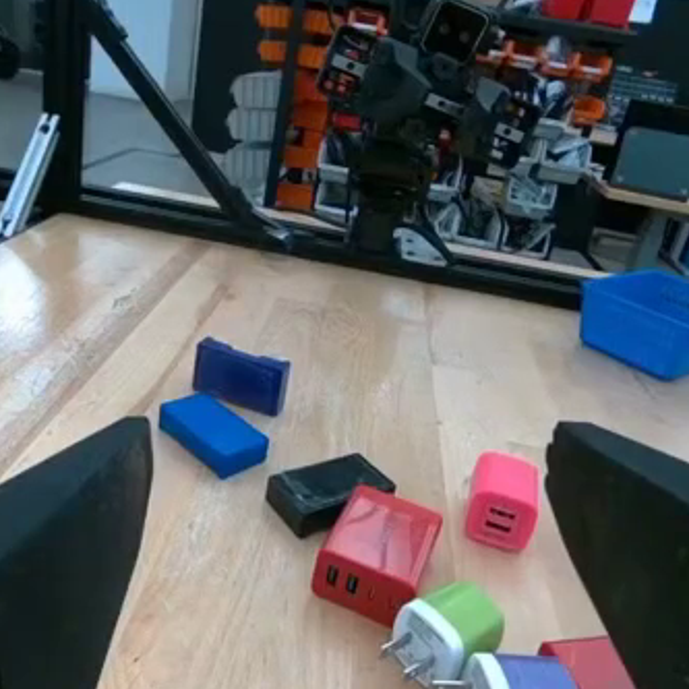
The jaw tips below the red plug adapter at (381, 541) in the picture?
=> no
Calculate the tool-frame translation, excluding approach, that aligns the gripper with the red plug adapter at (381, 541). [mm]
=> 34 millimeters right, then 138 millimeters down
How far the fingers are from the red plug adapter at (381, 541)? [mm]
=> 207 millimeters
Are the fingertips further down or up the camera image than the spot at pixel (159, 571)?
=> up
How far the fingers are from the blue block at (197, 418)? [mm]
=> 289 millimeters
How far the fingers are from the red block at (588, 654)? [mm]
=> 215 millimeters
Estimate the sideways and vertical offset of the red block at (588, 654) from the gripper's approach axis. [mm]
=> 109 millimeters right, then 154 millimeters down
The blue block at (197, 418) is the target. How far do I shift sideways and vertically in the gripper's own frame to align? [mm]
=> 59 millimeters left, then 130 millimeters down
